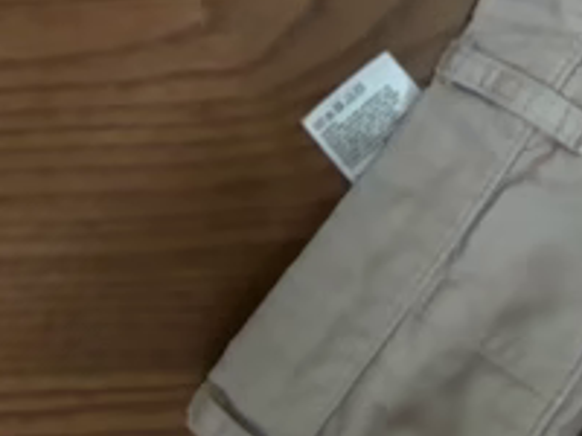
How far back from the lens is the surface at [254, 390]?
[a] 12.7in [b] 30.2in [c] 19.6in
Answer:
a
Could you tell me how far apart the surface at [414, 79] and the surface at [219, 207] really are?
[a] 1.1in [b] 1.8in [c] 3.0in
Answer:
c
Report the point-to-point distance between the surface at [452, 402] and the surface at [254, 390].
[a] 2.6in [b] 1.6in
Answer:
a
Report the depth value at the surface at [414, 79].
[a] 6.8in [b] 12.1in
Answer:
b
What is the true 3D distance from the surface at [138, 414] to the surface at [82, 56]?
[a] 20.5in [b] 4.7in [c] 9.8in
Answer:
b
